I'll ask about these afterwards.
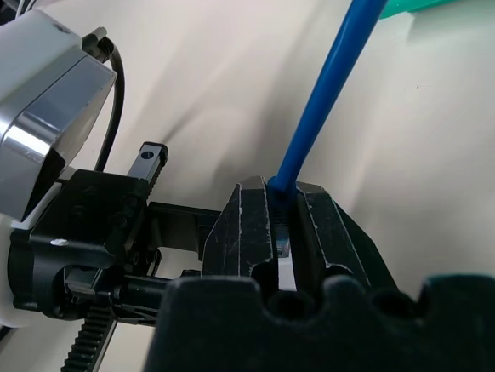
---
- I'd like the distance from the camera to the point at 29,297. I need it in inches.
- 4.7 in
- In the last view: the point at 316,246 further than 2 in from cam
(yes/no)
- Yes
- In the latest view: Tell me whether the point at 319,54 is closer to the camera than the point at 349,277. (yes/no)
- No
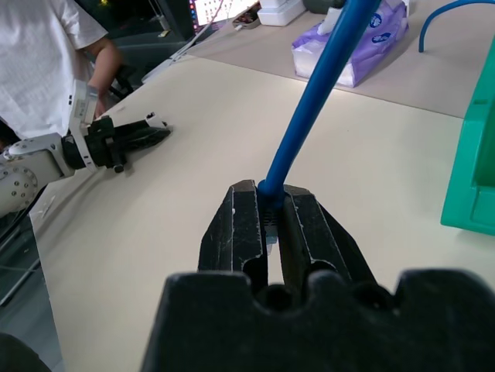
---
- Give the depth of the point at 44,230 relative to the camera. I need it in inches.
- 17.2 in
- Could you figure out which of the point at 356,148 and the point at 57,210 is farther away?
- The point at 57,210
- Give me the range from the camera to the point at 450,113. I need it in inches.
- 10.9 in
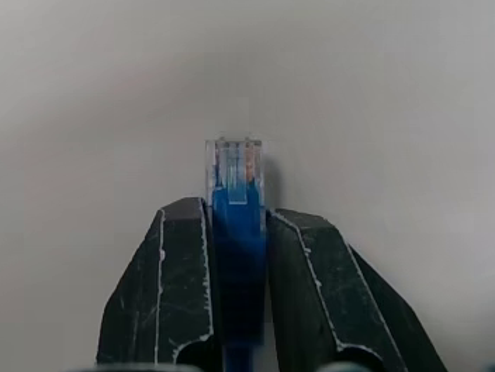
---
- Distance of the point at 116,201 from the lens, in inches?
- 4.1 in
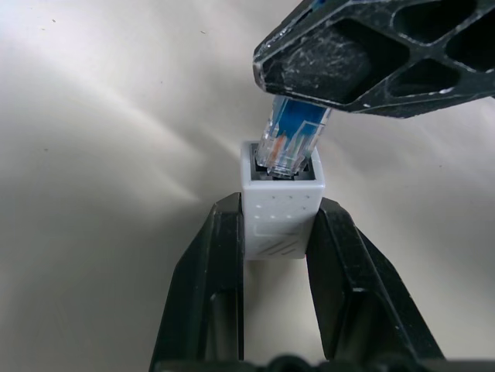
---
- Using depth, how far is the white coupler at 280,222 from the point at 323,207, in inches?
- 0.5 in
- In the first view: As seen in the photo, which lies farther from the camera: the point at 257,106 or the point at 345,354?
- The point at 257,106
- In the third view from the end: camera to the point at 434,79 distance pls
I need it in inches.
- 12.5 in
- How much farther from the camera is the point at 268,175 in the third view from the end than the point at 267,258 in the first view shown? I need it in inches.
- 0.9 in
